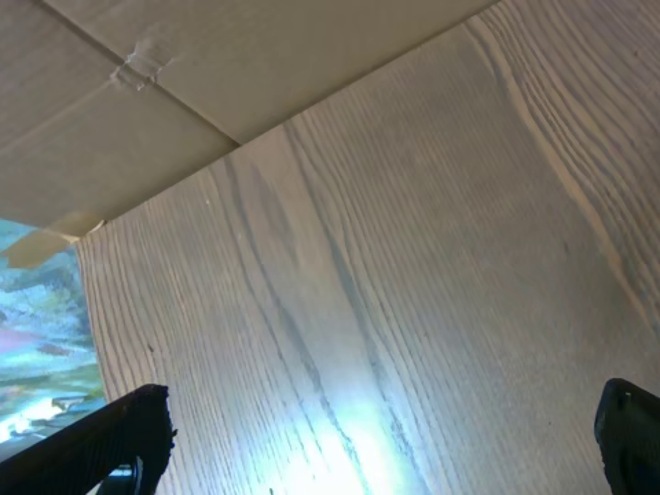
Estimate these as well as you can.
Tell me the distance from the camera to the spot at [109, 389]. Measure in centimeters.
43.1 centimeters.
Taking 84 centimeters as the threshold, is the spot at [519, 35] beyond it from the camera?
No.
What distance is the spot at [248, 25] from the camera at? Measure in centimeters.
33.0 centimeters.
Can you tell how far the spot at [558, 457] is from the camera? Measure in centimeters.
29.2 centimeters.
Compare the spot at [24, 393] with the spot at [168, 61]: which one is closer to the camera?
The spot at [168, 61].
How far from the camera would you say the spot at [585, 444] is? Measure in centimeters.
28.7 centimeters.
